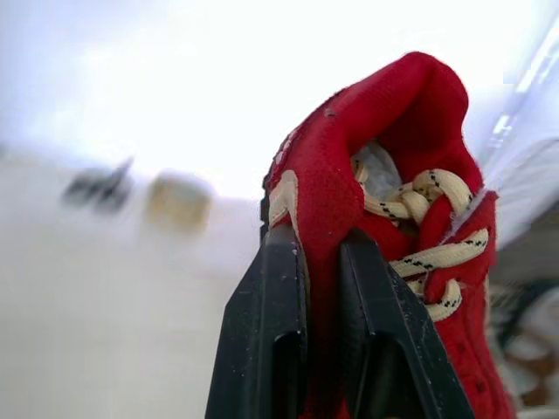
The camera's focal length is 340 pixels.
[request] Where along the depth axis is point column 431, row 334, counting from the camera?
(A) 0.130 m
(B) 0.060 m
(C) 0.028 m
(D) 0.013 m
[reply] (B) 0.060 m
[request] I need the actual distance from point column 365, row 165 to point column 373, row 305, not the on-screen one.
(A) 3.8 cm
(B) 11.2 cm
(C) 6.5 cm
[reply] (C) 6.5 cm
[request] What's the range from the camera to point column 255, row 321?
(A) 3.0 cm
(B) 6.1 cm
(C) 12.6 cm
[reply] (B) 6.1 cm
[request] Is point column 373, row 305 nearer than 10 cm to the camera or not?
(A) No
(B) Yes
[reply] (B) Yes
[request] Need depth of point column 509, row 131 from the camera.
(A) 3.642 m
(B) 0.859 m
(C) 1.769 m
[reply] (B) 0.859 m
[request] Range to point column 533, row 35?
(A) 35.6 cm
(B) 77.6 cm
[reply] (B) 77.6 cm
